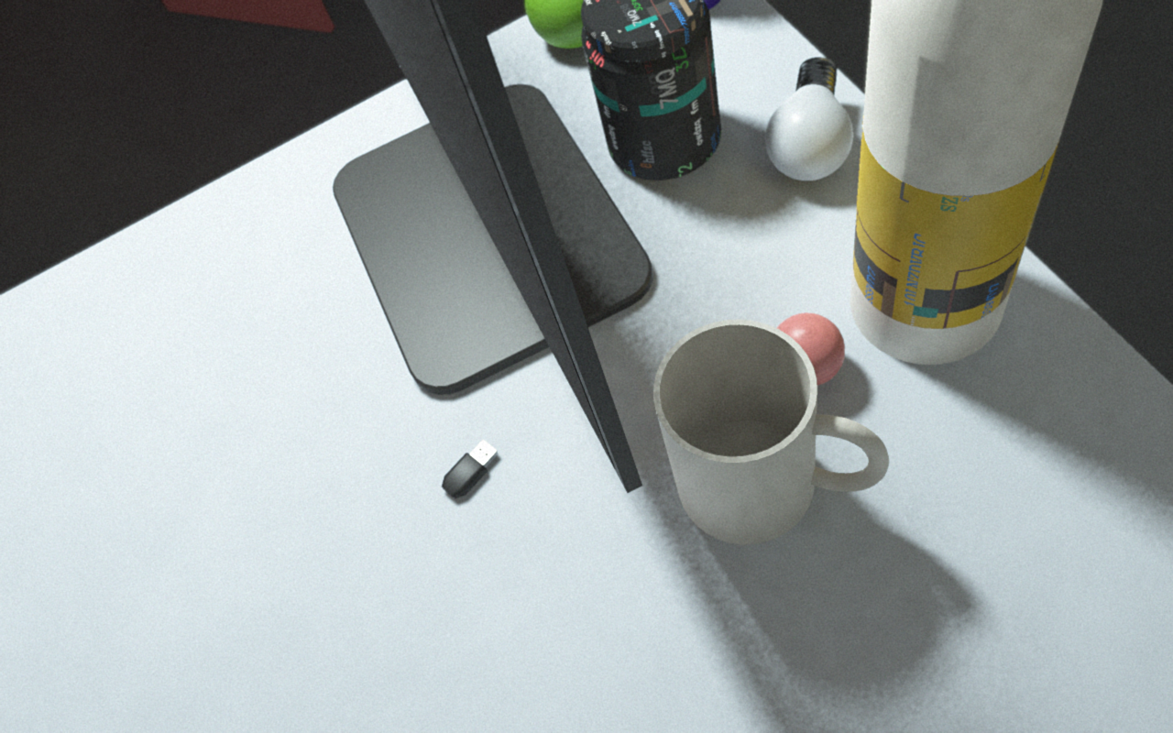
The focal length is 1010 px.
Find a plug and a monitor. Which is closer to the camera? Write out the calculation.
Plug: pixel (468, 470), depth ≈ 59.9 cm
Monitor: pixel (449, 246), depth ≈ 68.3 cm
Comparison: 59.9 < 68.3
Closer: plug
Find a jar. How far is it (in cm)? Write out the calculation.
Pixel: (653, 83)
Edge pixels: (594, 93), (716, 81)
Apparent size = √((716 − 594)² + (93 − 81)²) = 123 px
Real size ≈ 7.7 cm
Distance from the camera = focal length × real size / apparent size = 1010 × 7.7 / 123 = 63.2 cm
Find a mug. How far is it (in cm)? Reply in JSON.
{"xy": [748, 413], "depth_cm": 57.9}
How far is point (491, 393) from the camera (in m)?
0.63
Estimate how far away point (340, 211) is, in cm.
72.0
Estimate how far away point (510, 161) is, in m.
0.27
